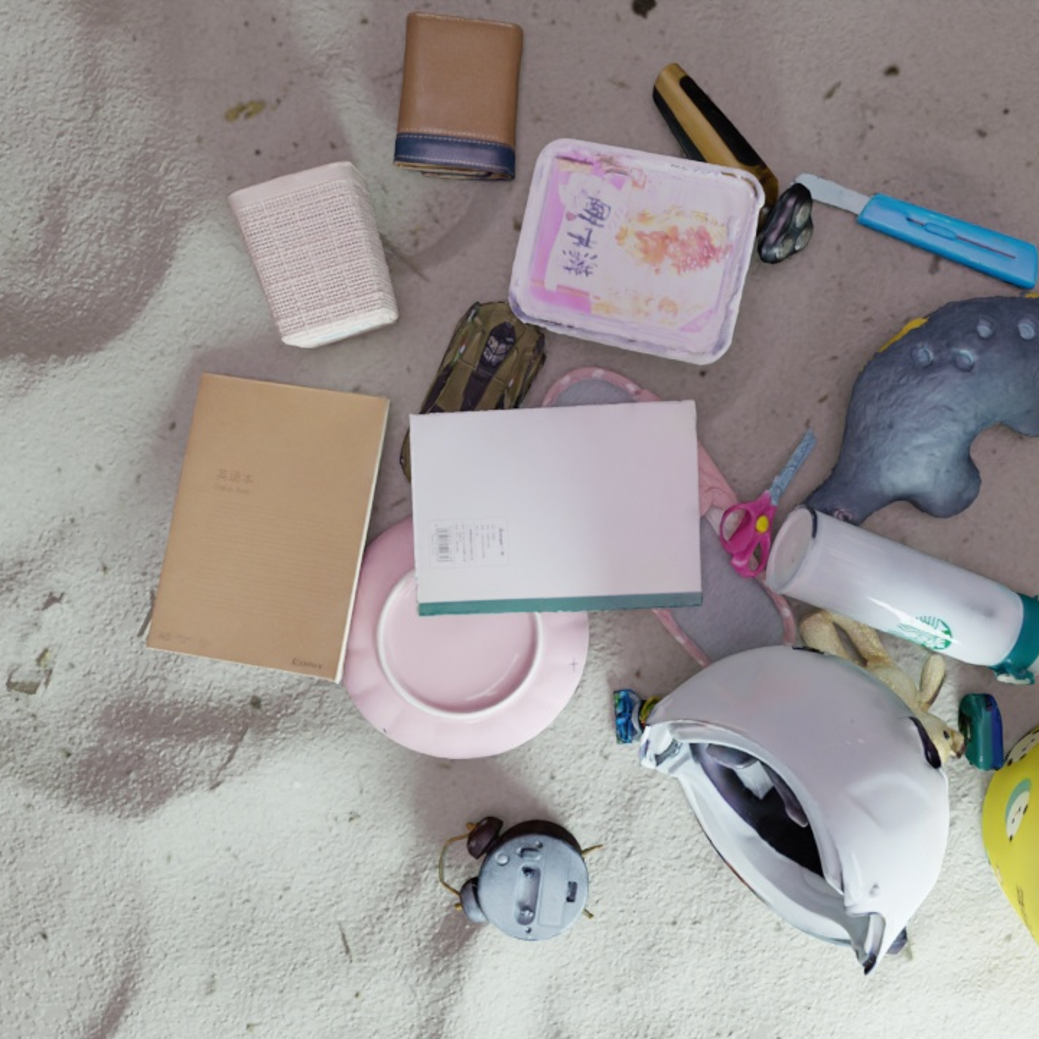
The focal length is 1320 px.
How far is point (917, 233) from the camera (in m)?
1.000
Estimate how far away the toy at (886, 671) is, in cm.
99.8
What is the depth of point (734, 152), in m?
0.952
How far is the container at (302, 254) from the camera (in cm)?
95.8
